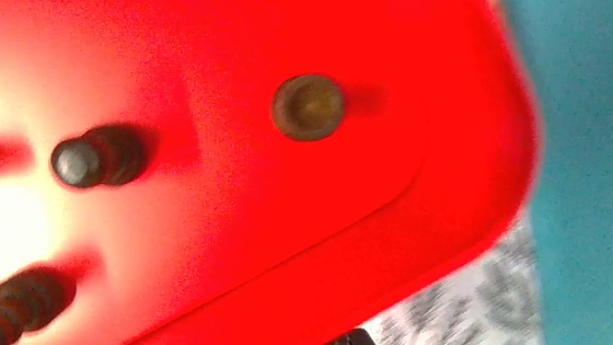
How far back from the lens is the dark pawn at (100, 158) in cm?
10.9 cm

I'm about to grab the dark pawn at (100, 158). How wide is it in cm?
1.4 cm

